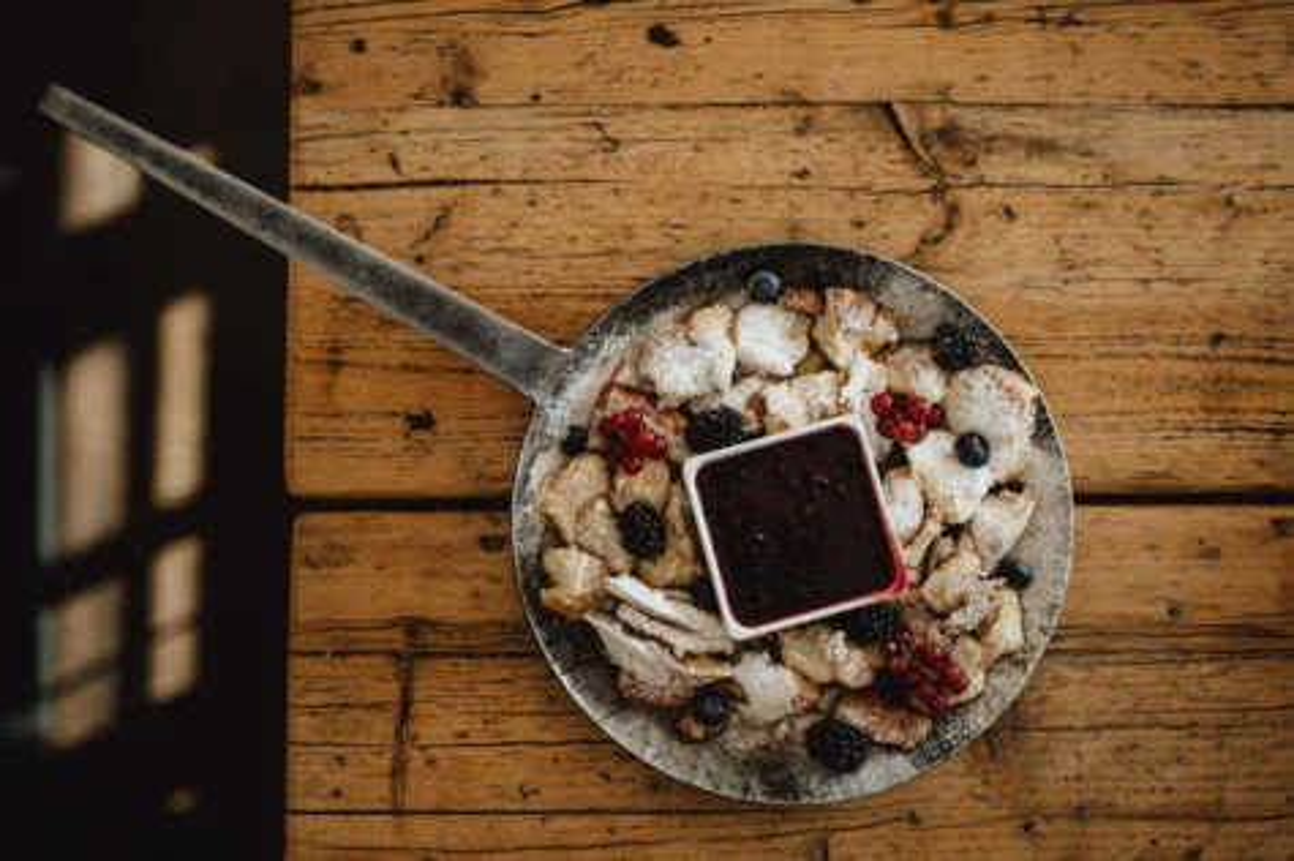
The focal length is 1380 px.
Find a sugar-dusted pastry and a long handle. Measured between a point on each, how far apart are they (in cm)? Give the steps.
Sugar-dusted pastry: pixel (995, 415), depth ≈ 68.4 cm
Long handle: pixel (325, 252), depth ≈ 69.4 cm
Difference across the image ≈ 34.4 cm
Depth difference = 69.4 - 68.4 = 1.0 cm
Distance = √(difference across the image² + depth difference²) = √(34.4² + 1.0²) = 34.4 cm
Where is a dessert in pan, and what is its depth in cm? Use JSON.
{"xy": [799, 524], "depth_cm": 66.2}
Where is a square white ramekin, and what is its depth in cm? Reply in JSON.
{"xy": [715, 562], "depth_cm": 66.1}
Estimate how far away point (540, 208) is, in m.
0.751
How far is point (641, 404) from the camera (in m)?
0.694
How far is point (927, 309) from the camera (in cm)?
70.6
